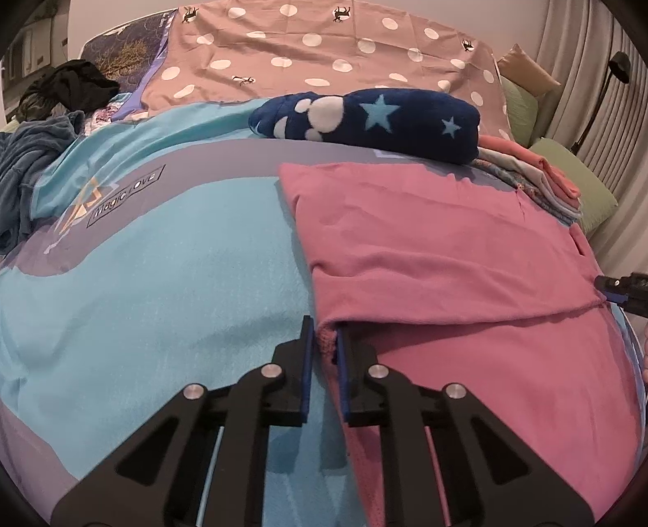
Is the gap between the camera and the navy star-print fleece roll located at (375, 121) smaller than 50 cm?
Yes.
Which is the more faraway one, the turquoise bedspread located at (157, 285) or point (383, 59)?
Point (383, 59).
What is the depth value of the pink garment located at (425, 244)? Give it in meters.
0.176 m.
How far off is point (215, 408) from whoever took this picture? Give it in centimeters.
6.5 cm.
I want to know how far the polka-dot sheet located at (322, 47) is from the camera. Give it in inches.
25.6 in.
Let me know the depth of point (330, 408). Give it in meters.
0.103 m.
